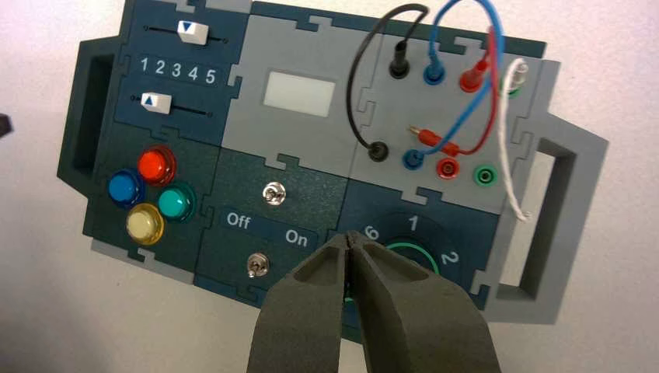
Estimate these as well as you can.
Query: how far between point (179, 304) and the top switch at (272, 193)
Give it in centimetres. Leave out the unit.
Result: 19.3
